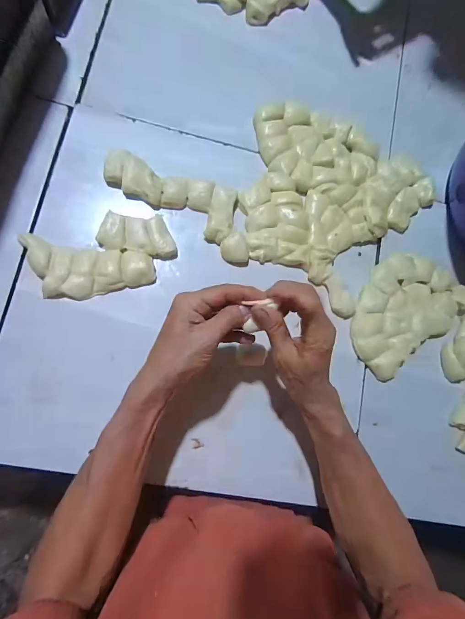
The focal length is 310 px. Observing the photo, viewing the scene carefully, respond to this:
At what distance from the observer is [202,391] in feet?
1.59

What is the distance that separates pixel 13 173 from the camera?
0.46 metres

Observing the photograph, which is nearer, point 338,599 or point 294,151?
point 338,599

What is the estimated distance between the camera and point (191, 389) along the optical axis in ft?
1.58

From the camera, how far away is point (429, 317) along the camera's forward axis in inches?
18.41

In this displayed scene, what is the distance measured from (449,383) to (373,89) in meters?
0.51

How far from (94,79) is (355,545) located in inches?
27.74

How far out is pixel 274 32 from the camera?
0.55 meters

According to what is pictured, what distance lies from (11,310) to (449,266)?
651 mm

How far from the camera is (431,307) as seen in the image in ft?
1.54

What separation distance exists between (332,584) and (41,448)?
35.5 cm

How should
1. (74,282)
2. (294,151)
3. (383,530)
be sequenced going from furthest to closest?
(294,151)
(74,282)
(383,530)

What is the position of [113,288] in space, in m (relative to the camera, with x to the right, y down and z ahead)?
(-0.160, -0.028, 0.421)

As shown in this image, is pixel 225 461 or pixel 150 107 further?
pixel 150 107

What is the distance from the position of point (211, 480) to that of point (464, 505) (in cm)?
36.9

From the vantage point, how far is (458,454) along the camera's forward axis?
0.47 m

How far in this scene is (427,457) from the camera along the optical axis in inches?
18.63

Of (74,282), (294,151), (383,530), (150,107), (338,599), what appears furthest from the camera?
(150,107)

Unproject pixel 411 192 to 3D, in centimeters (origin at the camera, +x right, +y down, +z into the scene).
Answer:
(28.3, -18.5, 49.6)

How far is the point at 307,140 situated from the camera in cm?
48.8

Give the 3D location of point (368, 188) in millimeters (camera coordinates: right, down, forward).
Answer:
(209, -187, 483)

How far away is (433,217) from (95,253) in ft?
1.75

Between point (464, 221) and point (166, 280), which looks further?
point (464, 221)
